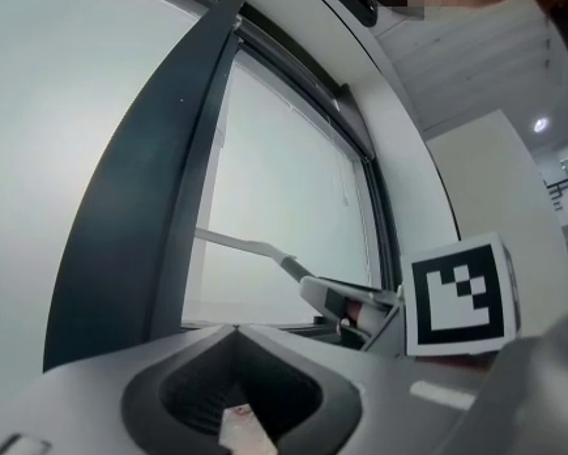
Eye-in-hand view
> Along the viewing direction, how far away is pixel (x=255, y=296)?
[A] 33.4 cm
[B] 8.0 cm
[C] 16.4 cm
[A]
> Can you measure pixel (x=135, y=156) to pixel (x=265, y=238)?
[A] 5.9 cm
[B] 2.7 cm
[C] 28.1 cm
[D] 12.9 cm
[C]
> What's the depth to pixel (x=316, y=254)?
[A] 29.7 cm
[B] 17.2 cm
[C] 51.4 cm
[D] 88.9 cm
[C]
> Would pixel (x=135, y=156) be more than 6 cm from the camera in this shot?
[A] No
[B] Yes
[B]
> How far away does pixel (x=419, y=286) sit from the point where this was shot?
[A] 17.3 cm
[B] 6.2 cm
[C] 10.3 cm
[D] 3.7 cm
[C]
